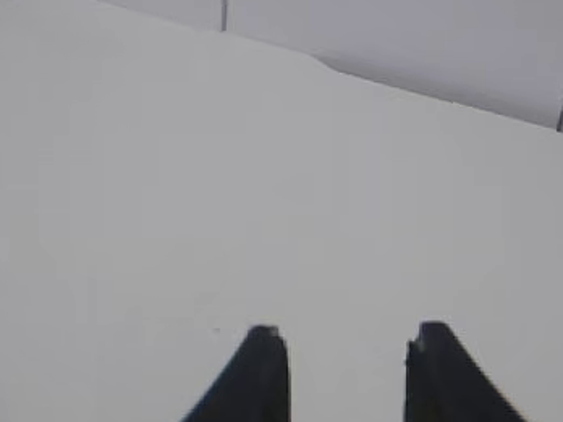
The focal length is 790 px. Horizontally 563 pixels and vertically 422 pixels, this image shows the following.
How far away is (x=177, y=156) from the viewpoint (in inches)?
27.65

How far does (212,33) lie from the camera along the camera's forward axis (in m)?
0.94

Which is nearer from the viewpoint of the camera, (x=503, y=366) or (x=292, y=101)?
(x=503, y=366)

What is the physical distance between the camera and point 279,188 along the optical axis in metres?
0.67

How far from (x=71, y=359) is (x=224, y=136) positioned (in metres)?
0.29

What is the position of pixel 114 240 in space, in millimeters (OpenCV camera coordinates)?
(-122, 21, 597)

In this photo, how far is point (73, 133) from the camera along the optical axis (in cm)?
72.5

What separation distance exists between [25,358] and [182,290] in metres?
0.11

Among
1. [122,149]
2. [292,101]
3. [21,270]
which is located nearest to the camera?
[21,270]

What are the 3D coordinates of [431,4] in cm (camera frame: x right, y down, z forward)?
(15.5, -21.5, 80.7)

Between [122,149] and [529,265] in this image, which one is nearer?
[529,265]

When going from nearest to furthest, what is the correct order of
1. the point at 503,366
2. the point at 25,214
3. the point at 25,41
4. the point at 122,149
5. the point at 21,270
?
1. the point at 503,366
2. the point at 21,270
3. the point at 25,214
4. the point at 122,149
5. the point at 25,41

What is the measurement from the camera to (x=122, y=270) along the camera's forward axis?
0.57 m

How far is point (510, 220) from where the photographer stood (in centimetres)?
64.3

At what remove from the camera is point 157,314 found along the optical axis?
533mm

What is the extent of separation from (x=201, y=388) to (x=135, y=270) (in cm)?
12.2

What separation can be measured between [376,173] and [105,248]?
0.790 ft

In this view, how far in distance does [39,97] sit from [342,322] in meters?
0.41

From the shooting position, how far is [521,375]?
0.50 metres

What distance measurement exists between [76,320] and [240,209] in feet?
0.54

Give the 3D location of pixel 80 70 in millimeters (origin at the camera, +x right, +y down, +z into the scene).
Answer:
(-205, -145, 833)

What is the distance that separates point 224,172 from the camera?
0.68 meters

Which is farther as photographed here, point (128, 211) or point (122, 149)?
point (122, 149)
